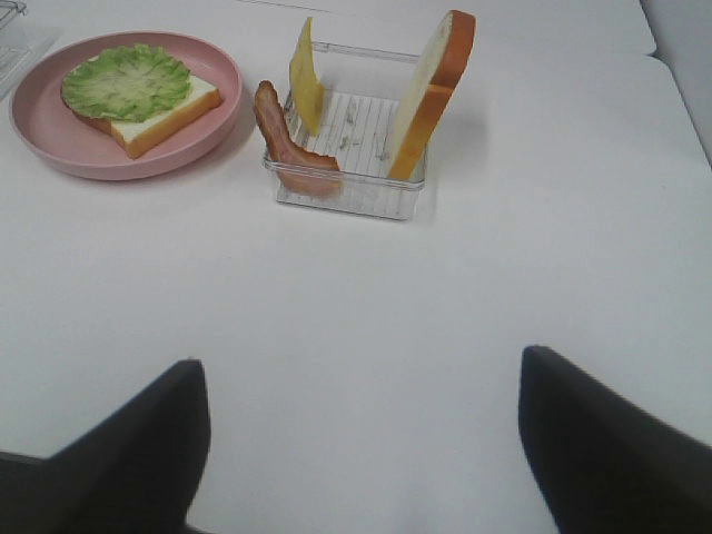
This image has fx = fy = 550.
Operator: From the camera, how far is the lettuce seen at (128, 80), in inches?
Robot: The lettuce seen at (128, 80) sits about 20.9 inches away.
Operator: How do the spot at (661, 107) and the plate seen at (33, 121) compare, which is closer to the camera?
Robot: That would be the plate seen at (33, 121).
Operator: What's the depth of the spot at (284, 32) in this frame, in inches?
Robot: About 25.8 inches from the camera.
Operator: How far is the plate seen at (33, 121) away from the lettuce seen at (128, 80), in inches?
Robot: approx 3.6 inches
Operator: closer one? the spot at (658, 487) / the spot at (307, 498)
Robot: The nearer one is the spot at (658, 487).
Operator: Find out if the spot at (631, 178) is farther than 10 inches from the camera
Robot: Yes
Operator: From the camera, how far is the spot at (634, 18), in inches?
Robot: That's 28.6 inches.
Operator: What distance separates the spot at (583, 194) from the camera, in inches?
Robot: Close to 20.0 inches.
